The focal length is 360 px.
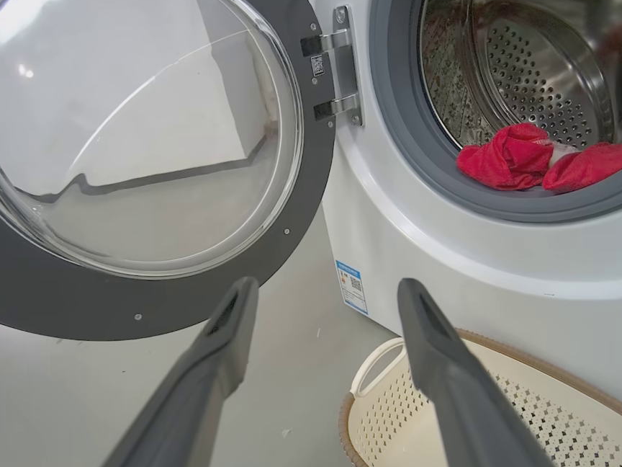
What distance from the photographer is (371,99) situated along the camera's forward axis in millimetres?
439

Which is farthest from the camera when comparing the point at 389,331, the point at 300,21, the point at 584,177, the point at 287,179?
the point at 389,331

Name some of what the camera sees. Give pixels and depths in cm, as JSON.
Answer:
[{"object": "blue label", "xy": [350, 287], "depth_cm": 67.0}]

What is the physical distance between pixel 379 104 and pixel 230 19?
194mm

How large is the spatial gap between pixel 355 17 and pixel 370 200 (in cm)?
23.1

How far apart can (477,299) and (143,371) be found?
2.047 ft

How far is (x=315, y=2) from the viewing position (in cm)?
41.2

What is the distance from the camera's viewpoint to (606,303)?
1.020 ft

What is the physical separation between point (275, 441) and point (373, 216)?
36.5 centimetres

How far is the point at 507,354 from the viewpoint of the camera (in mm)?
416

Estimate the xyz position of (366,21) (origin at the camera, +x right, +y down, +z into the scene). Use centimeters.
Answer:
(6.2, -23.7, 38.5)

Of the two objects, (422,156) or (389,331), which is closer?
(422,156)

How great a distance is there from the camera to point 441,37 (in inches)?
22.57

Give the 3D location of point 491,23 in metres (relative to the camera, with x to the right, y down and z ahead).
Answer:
(0.313, -0.364, 0.590)

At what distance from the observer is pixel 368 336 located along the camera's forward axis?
25.77 inches

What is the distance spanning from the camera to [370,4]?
1.214ft

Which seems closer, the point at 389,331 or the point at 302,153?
the point at 302,153

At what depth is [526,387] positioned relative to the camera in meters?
0.41
